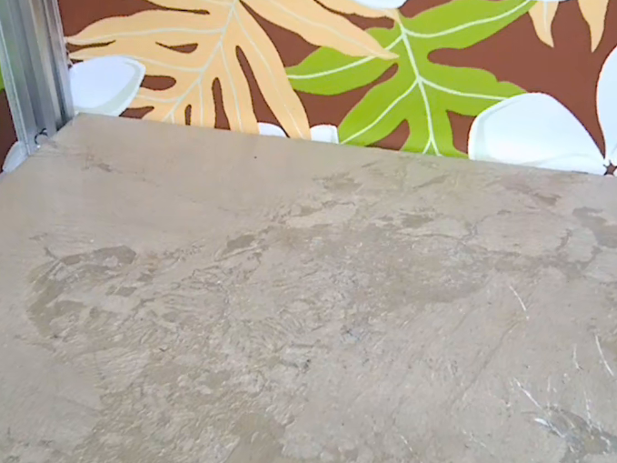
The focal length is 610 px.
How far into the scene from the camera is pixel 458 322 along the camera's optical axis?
1.039 feet

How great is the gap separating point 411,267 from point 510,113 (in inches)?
7.87

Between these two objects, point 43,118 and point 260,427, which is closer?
point 260,427

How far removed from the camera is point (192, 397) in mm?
270

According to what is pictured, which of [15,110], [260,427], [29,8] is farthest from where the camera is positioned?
[15,110]

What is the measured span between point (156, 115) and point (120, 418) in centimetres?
33.0

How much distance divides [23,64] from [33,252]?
0.690 ft

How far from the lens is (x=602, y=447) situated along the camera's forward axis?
0.832 ft

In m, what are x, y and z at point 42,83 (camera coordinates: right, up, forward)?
(-0.213, 0.109, 0.507)

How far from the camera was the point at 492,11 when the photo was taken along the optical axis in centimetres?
45.4

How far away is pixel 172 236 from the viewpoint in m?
0.37

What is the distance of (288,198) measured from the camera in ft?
1.35

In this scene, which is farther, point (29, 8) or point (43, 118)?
point (43, 118)

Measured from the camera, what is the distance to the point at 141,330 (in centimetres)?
30.5

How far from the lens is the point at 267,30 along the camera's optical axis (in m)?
0.49

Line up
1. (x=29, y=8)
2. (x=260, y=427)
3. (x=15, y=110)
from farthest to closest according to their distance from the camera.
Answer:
(x=15, y=110) → (x=29, y=8) → (x=260, y=427)

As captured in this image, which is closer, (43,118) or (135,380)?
(135,380)

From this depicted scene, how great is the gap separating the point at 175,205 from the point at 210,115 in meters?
0.15

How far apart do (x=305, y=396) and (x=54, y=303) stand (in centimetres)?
14.1

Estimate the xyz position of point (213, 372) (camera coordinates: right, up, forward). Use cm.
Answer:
(-4.4, -6.2, 28.3)

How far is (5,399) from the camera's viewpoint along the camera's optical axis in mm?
267

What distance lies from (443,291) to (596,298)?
3.37 inches

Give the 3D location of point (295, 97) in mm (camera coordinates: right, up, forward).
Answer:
(-10, 101, 512)
